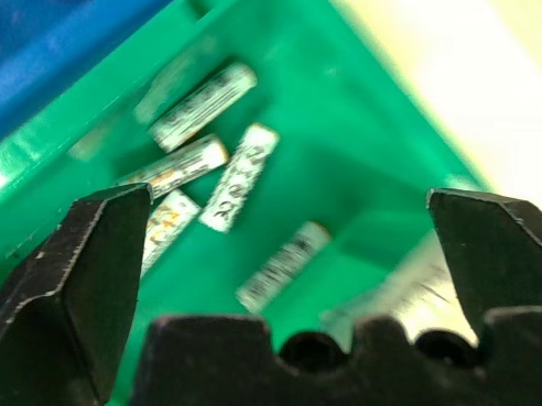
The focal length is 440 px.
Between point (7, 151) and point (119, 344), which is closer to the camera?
point (119, 344)

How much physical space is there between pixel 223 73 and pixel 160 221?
0.216 feet

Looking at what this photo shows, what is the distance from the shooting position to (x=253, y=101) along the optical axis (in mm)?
188

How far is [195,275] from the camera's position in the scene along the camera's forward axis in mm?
188

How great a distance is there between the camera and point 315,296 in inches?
7.33

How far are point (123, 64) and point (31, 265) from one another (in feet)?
0.214

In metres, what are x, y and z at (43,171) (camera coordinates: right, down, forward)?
(-0.059, -0.008, 0.110)

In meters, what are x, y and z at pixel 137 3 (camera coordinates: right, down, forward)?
(-0.039, -0.058, 0.123)

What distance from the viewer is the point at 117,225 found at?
0.252ft

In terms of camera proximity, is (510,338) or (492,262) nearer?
(510,338)

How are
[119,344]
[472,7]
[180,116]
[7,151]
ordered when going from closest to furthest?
[119,344] < [7,151] < [180,116] < [472,7]

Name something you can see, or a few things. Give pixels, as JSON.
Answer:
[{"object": "green bin", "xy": [376, 138]}]

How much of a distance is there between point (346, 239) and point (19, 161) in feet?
0.451

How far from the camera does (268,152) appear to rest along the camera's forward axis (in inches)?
7.56

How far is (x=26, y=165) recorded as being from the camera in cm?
10.5

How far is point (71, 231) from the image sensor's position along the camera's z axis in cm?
6.8

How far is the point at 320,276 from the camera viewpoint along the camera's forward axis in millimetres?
192
